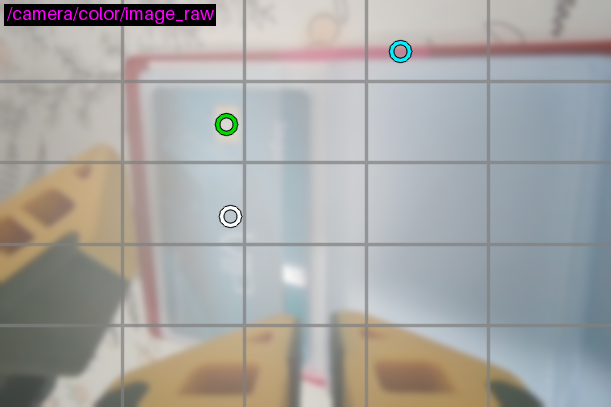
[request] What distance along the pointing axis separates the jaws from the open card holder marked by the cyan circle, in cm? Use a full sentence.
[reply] Depth-wise, along the approach, the open card holder marked by the cyan circle lies in front of the fingers by 4cm.
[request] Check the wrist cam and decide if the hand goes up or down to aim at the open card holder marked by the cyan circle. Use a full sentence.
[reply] As shown by the wrist cam, the gripper reaches the open card holder marked by the cyan circle in aim by moving up.
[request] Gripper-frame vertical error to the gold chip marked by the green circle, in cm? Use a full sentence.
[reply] From the hand camera's perspective, the gold chip marked by the green circle is offset from the gripper centerline by 3cm up.
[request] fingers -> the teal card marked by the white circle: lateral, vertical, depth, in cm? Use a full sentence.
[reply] Your fingertips get to the teal card marked by the white circle if you move the hand 3cm to the left, 0cm up and 5cm forward.
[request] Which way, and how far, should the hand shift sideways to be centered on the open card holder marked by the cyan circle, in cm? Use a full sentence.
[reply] The horizontal offset in the image from the tool tip to the open card holder marked by the cyan circle is 2cm to the right.
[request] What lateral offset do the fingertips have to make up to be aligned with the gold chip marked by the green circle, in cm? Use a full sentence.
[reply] To line the gripper up with the gold chip marked by the green circle, it needs to move 3cm to the left.
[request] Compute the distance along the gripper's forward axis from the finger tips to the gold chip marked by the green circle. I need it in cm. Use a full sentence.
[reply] The approach-axis offset between the TCP and the gold chip marked by the green circle is 5cm.
